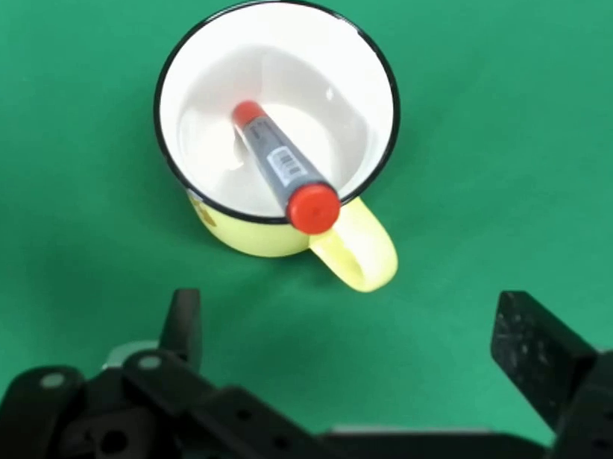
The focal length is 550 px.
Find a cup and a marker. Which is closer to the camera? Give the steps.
Cup: pixel (277, 53), depth ≈ 24.5 cm
Marker: pixel (306, 196), depth ≈ 17.8 cm
Depths: 17.8 < 24.5
Closer to the camera: marker
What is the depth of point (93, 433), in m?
0.111
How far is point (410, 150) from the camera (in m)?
0.299
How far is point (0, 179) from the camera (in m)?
0.296
